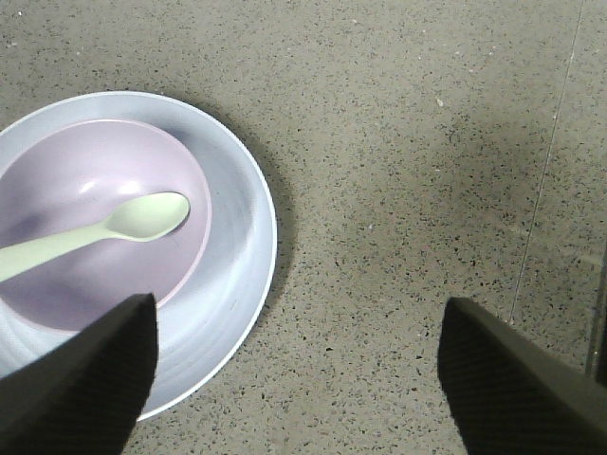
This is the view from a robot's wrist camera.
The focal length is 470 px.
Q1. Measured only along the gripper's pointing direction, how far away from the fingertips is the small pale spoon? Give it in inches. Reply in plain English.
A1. The small pale spoon lies ahead of the gripper tips, along the gripper axis, by 7.6 inches.

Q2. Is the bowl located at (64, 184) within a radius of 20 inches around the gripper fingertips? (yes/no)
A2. yes

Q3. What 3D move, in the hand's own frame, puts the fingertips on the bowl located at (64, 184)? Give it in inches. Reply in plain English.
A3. The fingertips will meet the bowl located at (64, 184) after a gripper-frame move of 6.5 inches left, 1.2 inches down and 8.5 inches forward.

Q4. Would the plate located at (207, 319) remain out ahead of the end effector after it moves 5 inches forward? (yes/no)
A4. yes

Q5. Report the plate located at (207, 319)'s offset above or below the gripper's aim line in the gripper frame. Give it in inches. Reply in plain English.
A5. The gripper's vertical error to the plate located at (207, 319), expressed in its own frame, is 4.2 inches down.

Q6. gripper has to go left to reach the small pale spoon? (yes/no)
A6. yes

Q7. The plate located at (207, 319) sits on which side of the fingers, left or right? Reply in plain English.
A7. In this image, the plate located at (207, 319) sits on the gripper's left.

